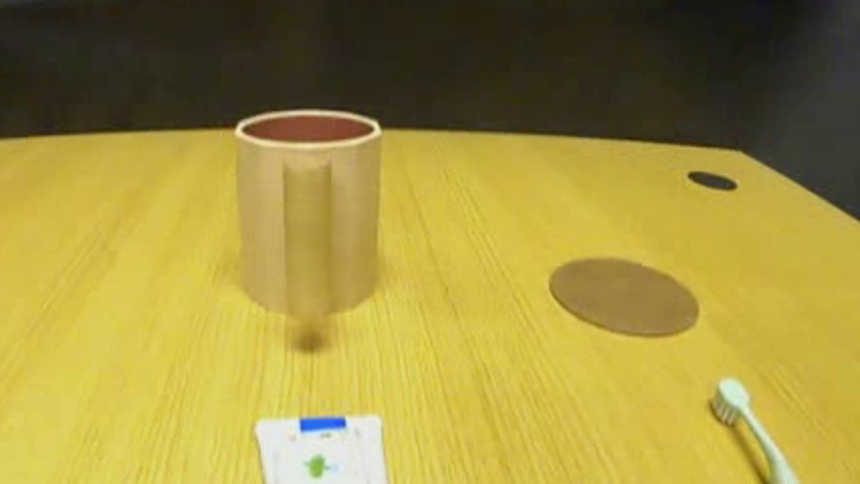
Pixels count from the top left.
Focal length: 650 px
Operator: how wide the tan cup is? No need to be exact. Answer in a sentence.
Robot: The physical width of the tan cup comes out to 66 millimetres.
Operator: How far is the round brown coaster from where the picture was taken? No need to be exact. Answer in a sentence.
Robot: Seen from the camera, the round brown coaster lies at a depth of 357 millimetres.
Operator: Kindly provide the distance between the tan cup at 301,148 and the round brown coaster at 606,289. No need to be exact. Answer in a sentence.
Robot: The actual distance between the tan cup at 301,148 and the round brown coaster at 606,289 is close to 205 millimetres.
